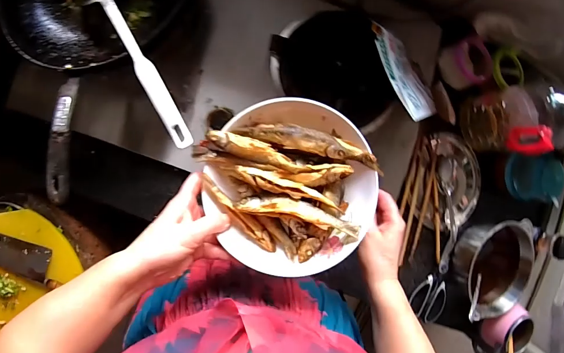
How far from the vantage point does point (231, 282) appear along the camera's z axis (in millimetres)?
428

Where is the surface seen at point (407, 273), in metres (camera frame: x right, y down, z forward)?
(0.246, 0.176, 0.631)

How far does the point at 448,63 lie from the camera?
60.3 cm

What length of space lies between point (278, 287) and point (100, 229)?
423mm

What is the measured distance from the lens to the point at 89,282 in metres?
0.299

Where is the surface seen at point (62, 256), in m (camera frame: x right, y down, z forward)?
(-0.415, 0.153, 0.574)

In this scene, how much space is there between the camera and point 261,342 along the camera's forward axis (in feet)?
0.841

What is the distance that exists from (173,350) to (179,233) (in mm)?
121

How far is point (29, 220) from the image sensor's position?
0.563 m

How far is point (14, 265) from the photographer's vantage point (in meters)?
0.556

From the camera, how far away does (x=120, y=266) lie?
1.019 ft

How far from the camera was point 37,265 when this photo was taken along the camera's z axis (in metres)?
0.559

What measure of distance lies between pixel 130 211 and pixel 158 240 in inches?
14.62

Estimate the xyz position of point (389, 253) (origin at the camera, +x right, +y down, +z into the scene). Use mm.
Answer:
(136, 92, 422)

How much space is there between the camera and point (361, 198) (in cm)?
37.1
